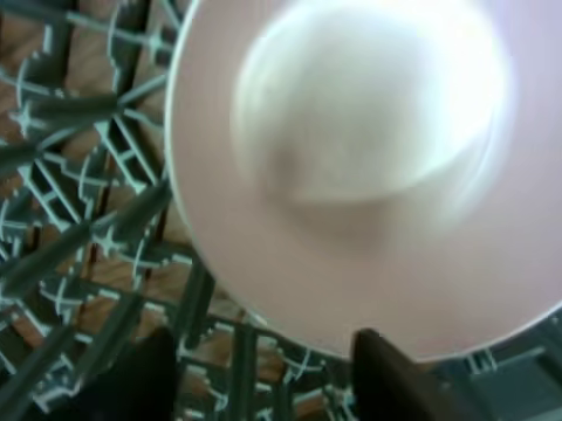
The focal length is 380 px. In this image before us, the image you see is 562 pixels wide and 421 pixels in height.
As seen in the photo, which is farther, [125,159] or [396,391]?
[125,159]

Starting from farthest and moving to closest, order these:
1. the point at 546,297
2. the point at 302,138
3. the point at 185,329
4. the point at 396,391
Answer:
the point at 302,138, the point at 185,329, the point at 546,297, the point at 396,391

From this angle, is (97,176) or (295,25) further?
(97,176)

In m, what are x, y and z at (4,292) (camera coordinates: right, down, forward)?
(-0.110, 0.033, 0.145)

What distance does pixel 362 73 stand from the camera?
18.8cm

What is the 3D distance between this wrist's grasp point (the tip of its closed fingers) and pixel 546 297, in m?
0.113

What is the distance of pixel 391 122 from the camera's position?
196mm

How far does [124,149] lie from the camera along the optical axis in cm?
20.6

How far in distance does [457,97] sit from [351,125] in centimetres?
5.3

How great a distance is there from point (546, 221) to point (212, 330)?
193mm

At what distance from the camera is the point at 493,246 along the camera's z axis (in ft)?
0.562

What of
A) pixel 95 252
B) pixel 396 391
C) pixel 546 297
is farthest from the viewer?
pixel 95 252

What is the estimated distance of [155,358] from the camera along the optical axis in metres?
0.077

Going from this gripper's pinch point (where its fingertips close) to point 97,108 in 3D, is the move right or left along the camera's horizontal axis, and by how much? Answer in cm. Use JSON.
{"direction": "left", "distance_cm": 8.1}

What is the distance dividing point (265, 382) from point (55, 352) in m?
0.135

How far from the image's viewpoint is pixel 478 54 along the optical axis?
18.4 centimetres

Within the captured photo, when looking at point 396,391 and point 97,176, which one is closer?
point 396,391

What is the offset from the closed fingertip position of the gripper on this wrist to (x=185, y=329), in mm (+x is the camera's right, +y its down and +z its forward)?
(-39, 19, 76)

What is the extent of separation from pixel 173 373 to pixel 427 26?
18.3 cm

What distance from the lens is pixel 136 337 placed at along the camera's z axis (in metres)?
0.247

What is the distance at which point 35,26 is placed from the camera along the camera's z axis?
0.193 m

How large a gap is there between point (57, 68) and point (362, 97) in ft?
0.527

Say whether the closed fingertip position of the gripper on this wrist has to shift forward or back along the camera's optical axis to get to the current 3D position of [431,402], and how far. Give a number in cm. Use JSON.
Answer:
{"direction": "back", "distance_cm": 3.5}

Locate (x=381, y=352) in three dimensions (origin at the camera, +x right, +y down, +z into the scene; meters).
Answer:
(0.020, 0.029, 0.078)

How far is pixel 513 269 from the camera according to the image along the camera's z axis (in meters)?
0.159

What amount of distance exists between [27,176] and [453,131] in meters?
0.230

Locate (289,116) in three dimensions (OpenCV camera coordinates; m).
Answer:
(0.004, -0.048, 0.192)
